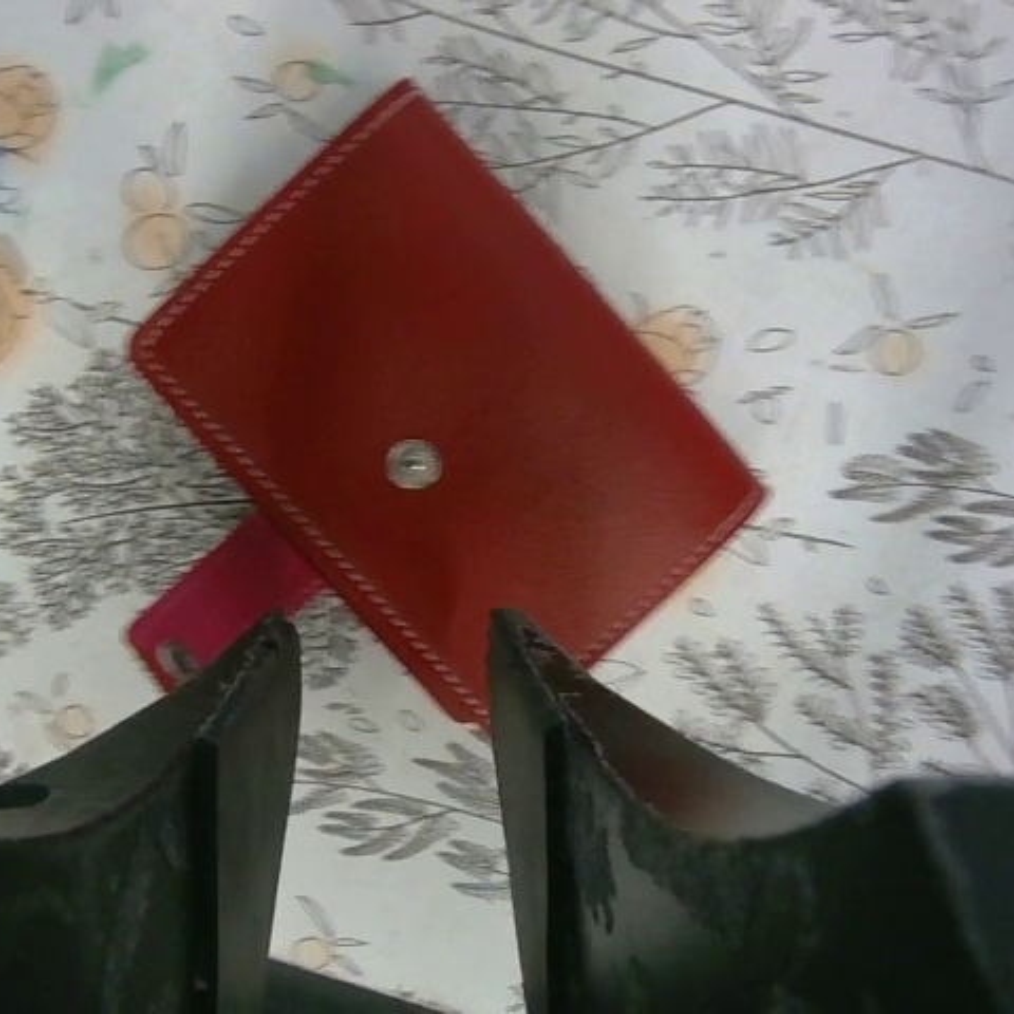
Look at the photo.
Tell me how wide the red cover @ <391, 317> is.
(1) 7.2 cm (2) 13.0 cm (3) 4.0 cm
1
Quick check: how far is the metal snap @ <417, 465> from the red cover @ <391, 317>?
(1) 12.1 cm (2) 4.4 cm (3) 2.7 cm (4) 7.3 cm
3
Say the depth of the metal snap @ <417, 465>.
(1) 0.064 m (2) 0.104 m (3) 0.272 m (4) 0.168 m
4
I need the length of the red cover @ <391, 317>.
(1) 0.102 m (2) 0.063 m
1
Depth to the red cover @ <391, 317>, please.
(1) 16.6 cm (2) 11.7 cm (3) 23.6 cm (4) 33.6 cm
1
